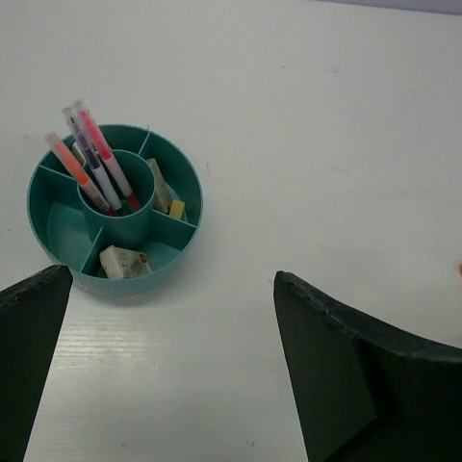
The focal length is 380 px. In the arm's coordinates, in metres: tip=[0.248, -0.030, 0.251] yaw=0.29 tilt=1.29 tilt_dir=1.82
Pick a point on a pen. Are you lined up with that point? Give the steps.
Pen: at (79, 106)
Where the gripper would land if lowered vertically: (141, 347)
Offset right in the image ≈ -0.060 m
Offset up in the image ≈ 0.143 m
Image right, in the arm's axes = (cos(yaw), sin(yaw)) = (cos(0.29), sin(0.29)) = (0.958, 0.286)
Image up, in the arm's axes = (-sin(yaw), cos(yaw)) = (-0.286, 0.958)
Move = offset right × image right + offset up × image up = -0.060 × (0.958, 0.286) + 0.143 × (-0.286, 0.958) = (-0.098, 0.120) m
Target = tip + move = (0.248, -0.030) + (-0.098, 0.120) = (0.150, 0.090) m
Distance to move = √((-0.098)² + 0.120²) = 0.155 m
Lined up (within 0.02 m)? 0.155 ≥ 0.02, so no
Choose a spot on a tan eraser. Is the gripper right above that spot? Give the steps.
Tan eraser: at (164, 199)
Where the gripper would land if lowered vertically: (141, 347)
Offset right in the image ≈ 0.012 m
Offset up in the image ≈ 0.136 m
Image right, in the arm's axes = (cos(yaw), sin(yaw)) = (cos(0.29), sin(0.29)) = (0.958, 0.286)
Image up, in the arm's axes = (-sin(yaw), cos(yaw)) = (-0.286, 0.958)
Move = offset right × image right + offset up × image up = 0.012 × (0.958, 0.286) + 0.136 × (-0.286, 0.958) = (-0.027, 0.134) m
Target = tip + move = (0.248, -0.030) + (-0.027, 0.134) = (0.221, 0.104) m
Distance to move = √((-0.027)² + 0.134²) = 0.137 m
Lined up (within 0.02 m)? 0.137 ≥ 0.02, so no
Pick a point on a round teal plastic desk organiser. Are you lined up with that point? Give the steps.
Round teal plastic desk organiser: at (72, 231)
Where the gripper would land if lowered vertically: (141, 347)
Offset right in the image ≈ -0.076 m
Offset up in the image ≈ 0.107 m
Image right, in the arm's axes = (cos(yaw), sin(yaw)) = (cos(0.29), sin(0.29)) = (0.958, 0.286)
Image up, in the arm's axes = (-sin(yaw), cos(yaw)) = (-0.286, 0.958)
Move = offset right × image right + offset up × image up = -0.076 × (0.958, 0.286) + 0.107 × (-0.286, 0.958) = (-0.103, 0.081) m
Target = tip + move = (0.248, -0.030) + (-0.103, 0.081) = (0.145, 0.051) m
Distance to move = √((-0.103)² + 0.081²) = 0.131 m
Lined up (within 0.02 m)? 0.131 ≥ 0.02, so no
